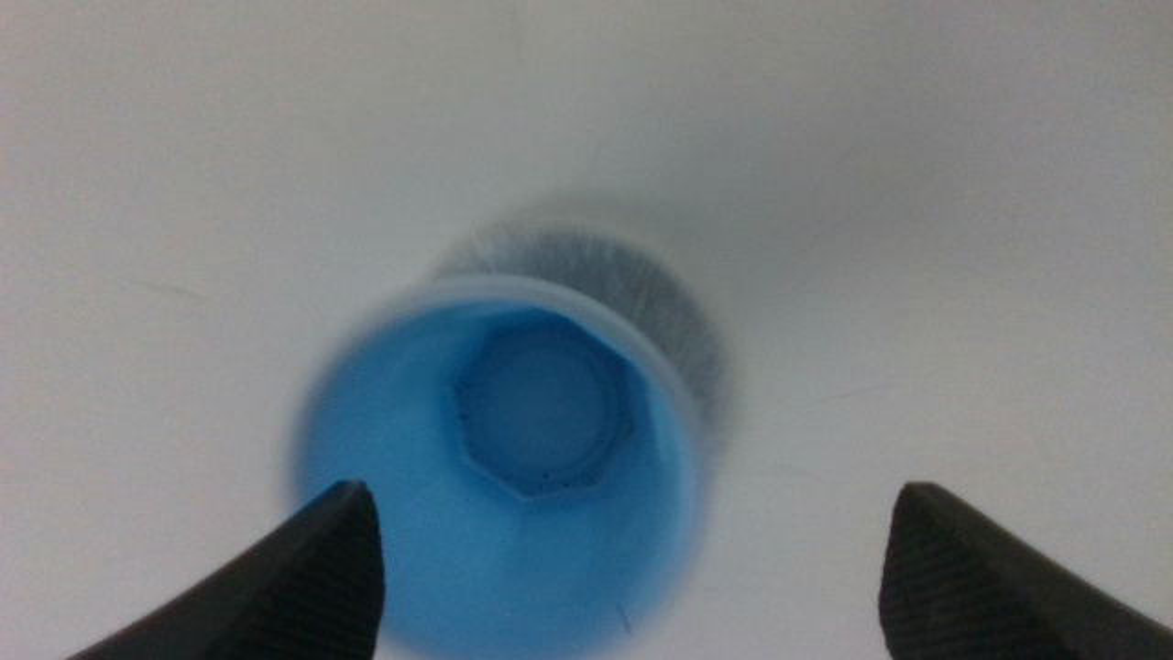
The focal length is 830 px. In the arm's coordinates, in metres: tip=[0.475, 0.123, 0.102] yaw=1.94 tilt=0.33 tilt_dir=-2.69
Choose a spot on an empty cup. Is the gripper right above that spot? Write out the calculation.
Empty cup: pixel (541, 440)
Where the gripper would land: (619, 451)
Offset right in the picture ≈ -0.020 m
Offset up in the picture ≈ 0.002 m
Picture right, in the arm's axes = (cos(yaw), sin(yaw)) = (cos(1.94), sin(1.94)) = (-0.361, 0.933)
Picture up, in the arm's axes = (-sin(yaw), cos(yaw)) = (-0.933, -0.361)
Move = offset right * picture right + offset up * picture up = -0.020 * (-0.361, 0.933) + 0.002 * (-0.933, -0.361) = (0.005, -0.019) m
New position = tip + move = (0.475, 0.123) + (0.005, -0.019) = (0.480, 0.104) m
Distance to move = sqrt(0.005^2 + (-0.019)^2) = 0.01965 m
Lined up (within 0.02 m)? 0.01965 < 0.02, so yes
